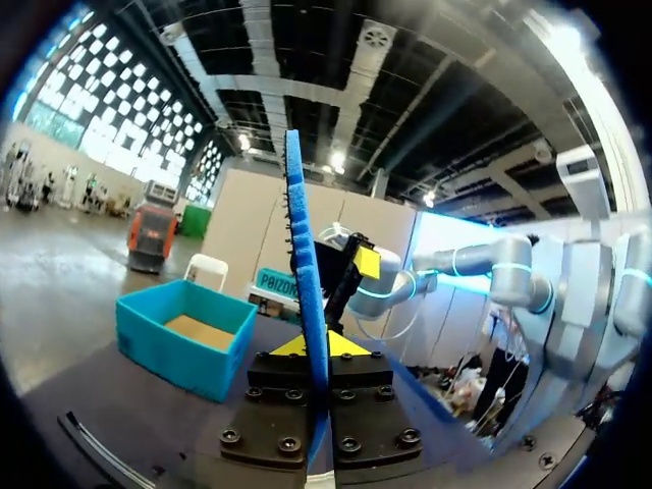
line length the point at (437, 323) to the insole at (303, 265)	2712 millimeters.
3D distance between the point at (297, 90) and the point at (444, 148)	4181 millimeters.
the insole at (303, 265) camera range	76 millimeters.
